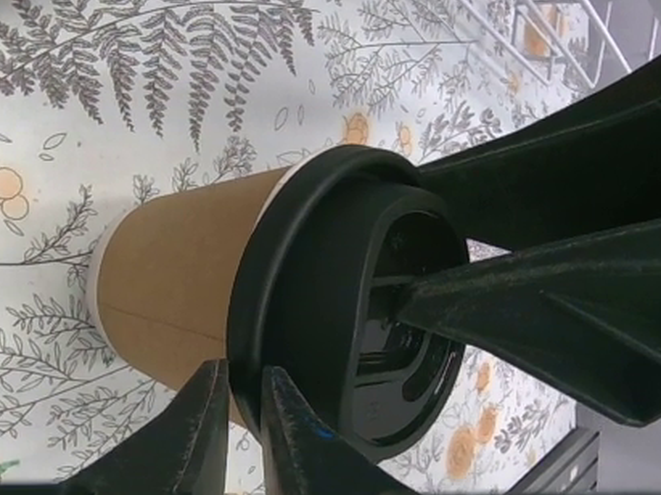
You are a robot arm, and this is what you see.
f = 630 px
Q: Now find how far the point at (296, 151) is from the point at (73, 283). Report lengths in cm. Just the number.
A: 12.5
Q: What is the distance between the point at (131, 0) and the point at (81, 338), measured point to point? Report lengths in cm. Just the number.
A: 11.8
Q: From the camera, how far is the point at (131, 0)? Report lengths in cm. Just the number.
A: 21.9
